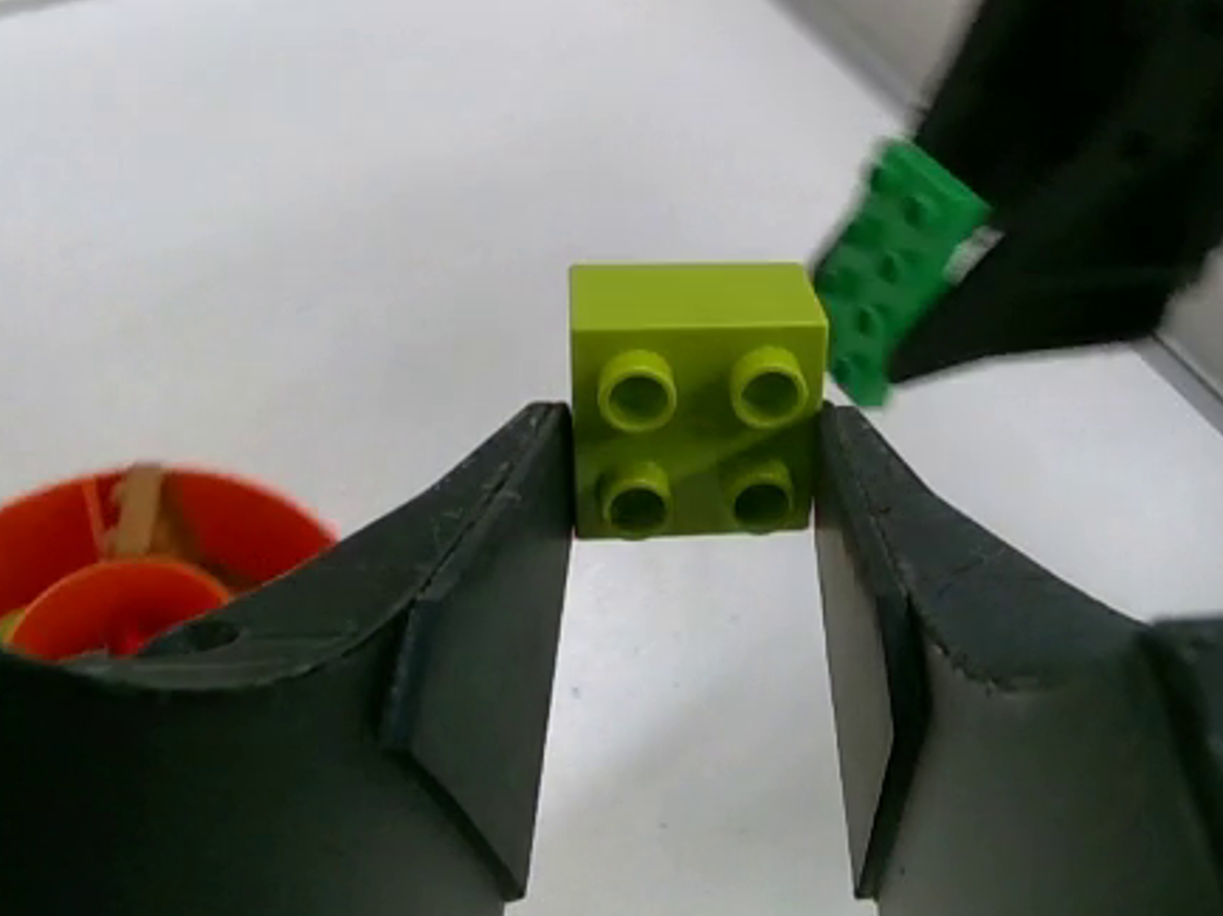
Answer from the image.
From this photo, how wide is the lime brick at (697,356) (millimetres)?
30

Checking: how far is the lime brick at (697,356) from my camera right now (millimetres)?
135

